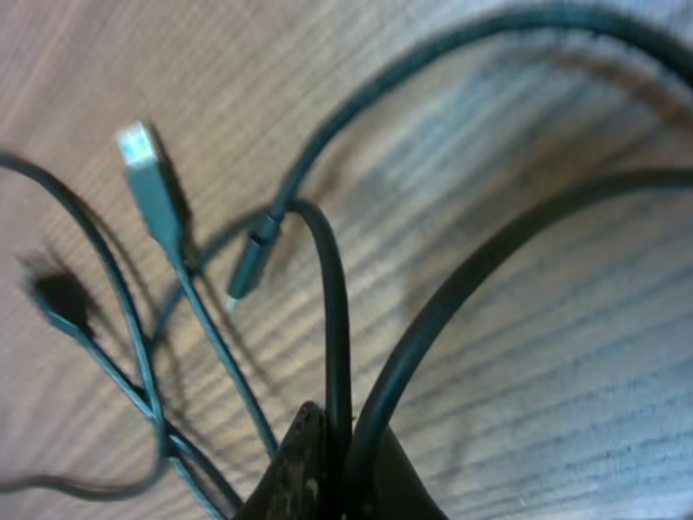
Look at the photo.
depth check: the short dark plug seen at <250, 270> vs the surface at <583, 158>, which is farther
As for the short dark plug seen at <250, 270> and the surface at <583, 158>, the farther away is the short dark plug seen at <250, 270>.
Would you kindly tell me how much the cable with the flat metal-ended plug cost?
Sorry, I can't tell its price.
Pick the farther one: the silver plug seen at <145, 156> or the surface at <490, 110>.
Looking at the silver plug seen at <145, 156> and the surface at <490, 110>, the one further back is the silver plug seen at <145, 156>.
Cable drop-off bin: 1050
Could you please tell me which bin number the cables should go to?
Bin 1050
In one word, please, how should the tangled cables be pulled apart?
Gently
Estimate depth: the surface at <189, 181>. (in millimeters)
From where the picture was taken, the surface at <189, 181> is about 164 mm away.
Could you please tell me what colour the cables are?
The cables are black.
